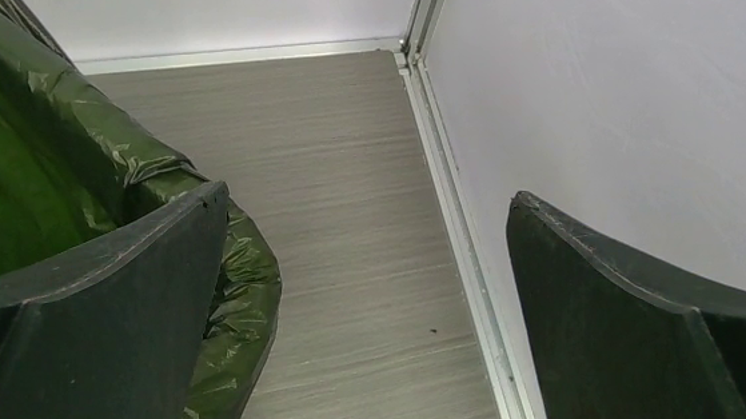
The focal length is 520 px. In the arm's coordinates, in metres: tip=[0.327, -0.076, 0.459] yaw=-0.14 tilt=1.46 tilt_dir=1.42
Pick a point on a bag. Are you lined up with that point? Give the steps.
Bag: pixel (39, 164)
Spot straight below the gripper: (318, 399)
Error right in the image ≈ -0.186 m
Error up in the image ≈ 0.092 m
Image right, in the arm's axes = (cos(yaw), sin(yaw)) = (cos(-0.14), sin(-0.14)) = (0.990, -0.140)
Image up, in the arm's axes = (-sin(yaw), cos(yaw)) = (0.140, 0.990)
Move = error right · image right + error up · image up = -0.186 · (0.990, -0.140) + 0.092 · (0.140, 0.990) = (-0.171, 0.117) m
New position = tip + move = (0.327, -0.076) + (-0.171, 0.117) = (0.156, 0.041) m
Length of the move = √((-0.171)² + 0.117²) = 0.207 m
Lined up (within 0.02 m)? 0.207 ≥ 0.02, so no
